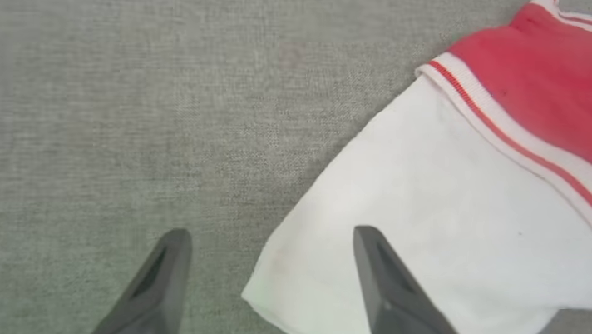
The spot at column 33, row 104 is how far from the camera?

About 16.3 cm.

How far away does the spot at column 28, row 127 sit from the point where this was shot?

About 15.9 cm.

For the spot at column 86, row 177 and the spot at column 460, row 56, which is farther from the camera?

The spot at column 460, row 56.

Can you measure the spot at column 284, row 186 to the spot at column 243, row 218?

About 2.2 cm.

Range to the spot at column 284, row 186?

About 16.8 cm.

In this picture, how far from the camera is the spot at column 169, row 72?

About 18.0 cm.

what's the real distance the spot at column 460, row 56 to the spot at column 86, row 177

About 17.3 cm.

